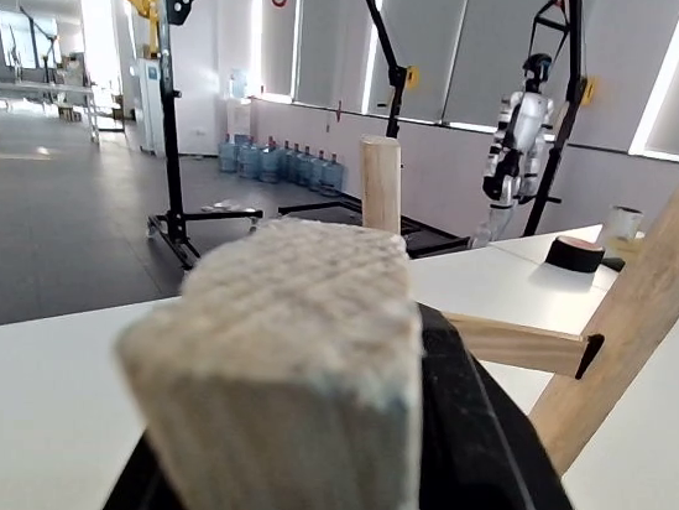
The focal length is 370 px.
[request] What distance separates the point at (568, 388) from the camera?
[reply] 6.5 inches
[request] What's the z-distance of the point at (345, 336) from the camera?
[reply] 2.2 inches
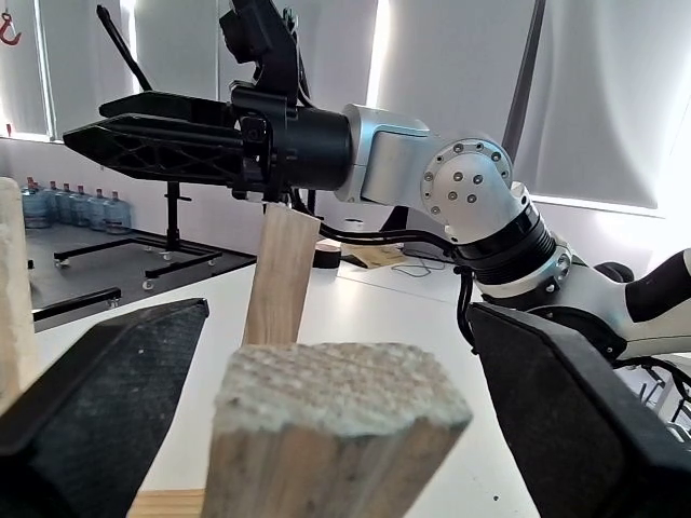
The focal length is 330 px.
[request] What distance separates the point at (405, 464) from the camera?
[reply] 2.8 inches
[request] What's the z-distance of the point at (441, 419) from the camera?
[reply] 2.8 inches
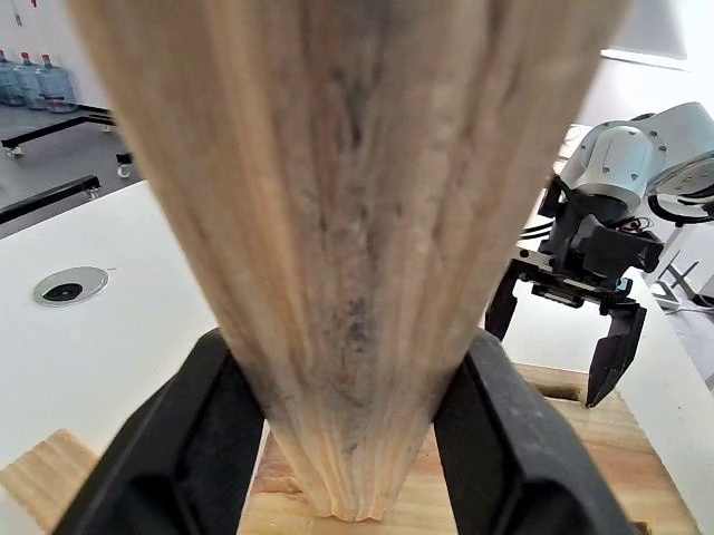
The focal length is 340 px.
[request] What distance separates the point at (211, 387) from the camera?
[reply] 2.3 inches
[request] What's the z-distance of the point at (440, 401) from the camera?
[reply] 2.9 inches
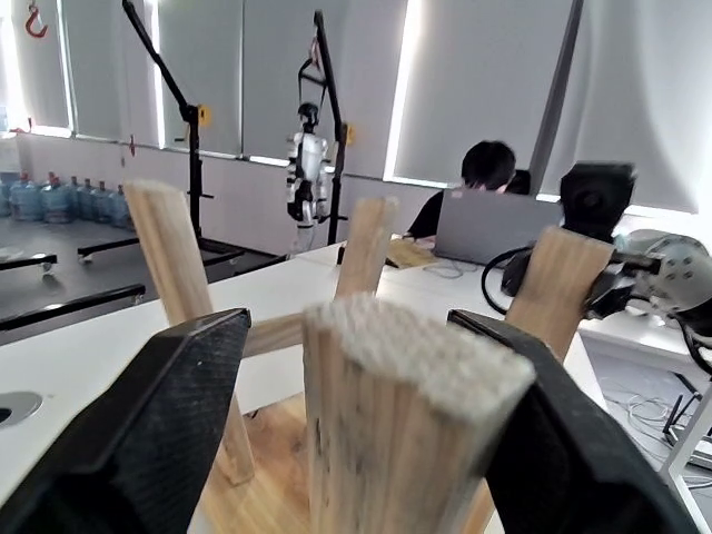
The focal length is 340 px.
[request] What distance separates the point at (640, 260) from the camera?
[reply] 8.8 inches
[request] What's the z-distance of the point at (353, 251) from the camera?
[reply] 9.4 inches
